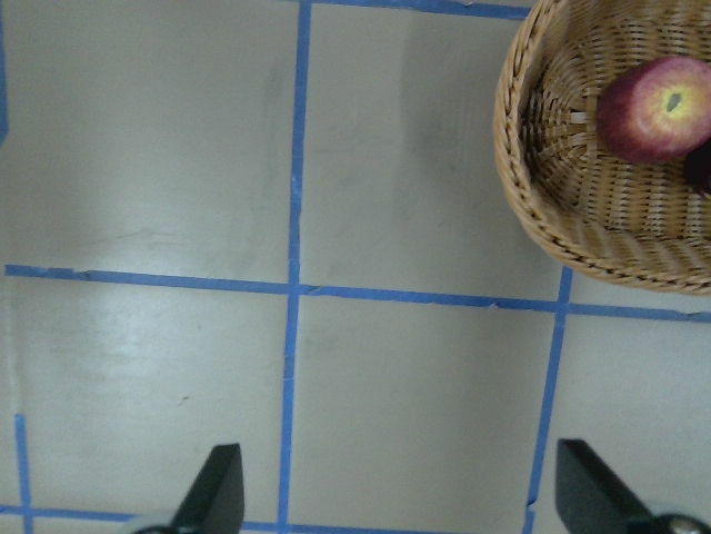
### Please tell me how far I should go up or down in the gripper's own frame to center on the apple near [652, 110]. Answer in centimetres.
It's 14.7 centimetres up in the gripper's frame.

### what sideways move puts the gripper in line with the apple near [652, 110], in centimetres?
From here, 18.9 centimetres to the right.

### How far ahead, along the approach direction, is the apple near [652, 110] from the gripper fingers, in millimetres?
Close to 203 millimetres.

